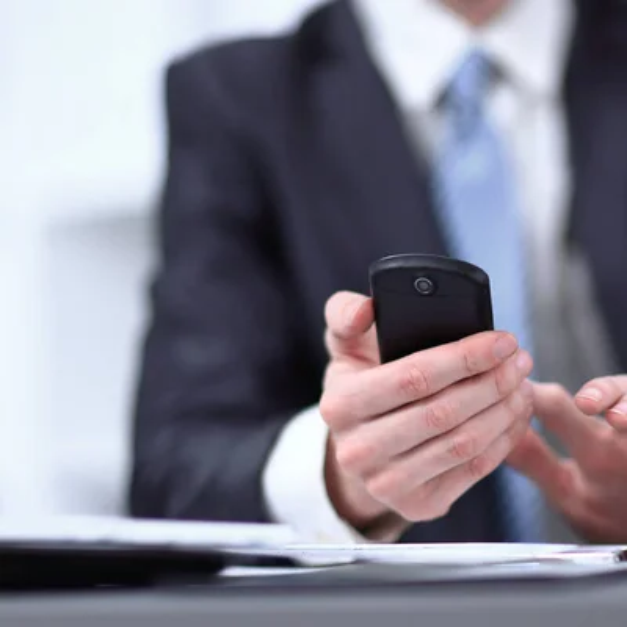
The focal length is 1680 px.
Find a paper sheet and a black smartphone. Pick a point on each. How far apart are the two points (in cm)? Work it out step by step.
Paper sheet: pixel (453, 554), depth ~ 76.2 cm
Black smartphone: pixel (427, 303), depth ~ 83.5 cm
Difference in the image plane ~ 11.5 cm
Depth difference = 83.5 - 76.2 = 7.3 cm
Distance = sqrt(difference in the image plane**2 + depth difference**2) = sqrt(11.5**2 + 7.3**2) = 13.6 cm
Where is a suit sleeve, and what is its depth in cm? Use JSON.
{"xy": [215, 323], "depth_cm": 131.0}
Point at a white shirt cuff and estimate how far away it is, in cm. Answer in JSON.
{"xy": [304, 483], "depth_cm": 103.9}
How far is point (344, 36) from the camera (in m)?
1.406
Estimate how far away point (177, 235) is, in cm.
138.5
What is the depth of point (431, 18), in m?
1.419
